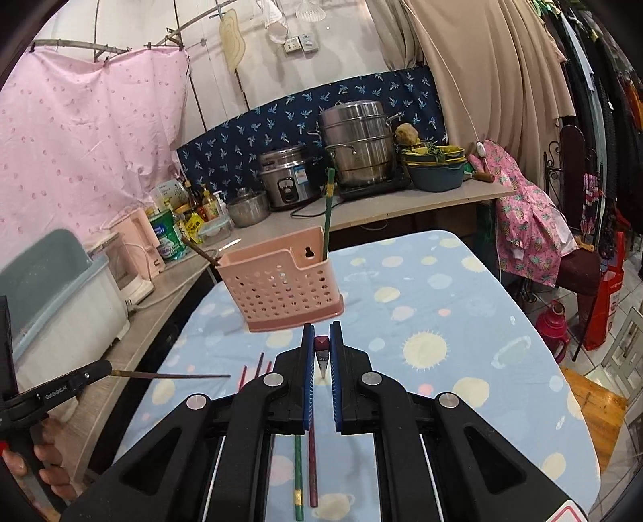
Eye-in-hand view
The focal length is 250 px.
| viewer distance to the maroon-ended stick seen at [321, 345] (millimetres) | 112 |
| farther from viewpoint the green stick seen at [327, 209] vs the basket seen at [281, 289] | basket |
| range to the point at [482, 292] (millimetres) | 356 |
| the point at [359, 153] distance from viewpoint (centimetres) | 81.8 |
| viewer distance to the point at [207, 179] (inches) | 49.2 |
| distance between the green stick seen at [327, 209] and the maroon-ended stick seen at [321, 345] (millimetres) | 260 |
